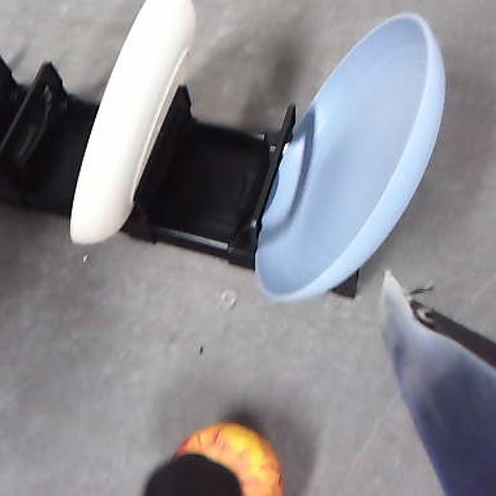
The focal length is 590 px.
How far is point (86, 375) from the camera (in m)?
0.454
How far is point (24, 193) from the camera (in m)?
0.515
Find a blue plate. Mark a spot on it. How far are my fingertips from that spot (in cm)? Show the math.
Where the fingertips would meet: pixel (184, 304), depth: about 13.4 cm
Blue plate: pixel (354, 160), depth: about 40.9 cm
Forward = object depth - fingertip depth = 40.9 - 13.4 = 27.5 cm
Right of the fingertips: about 11.8 cm
Down from the fingertips: about -4.7 cm
Straight-line distance = sqrt(forward^2 + right^2 + down^2) = sqrt(27.5^2 + 11.8^2 + (-4.7)^2) = 30.3 cm
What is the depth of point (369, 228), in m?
0.301
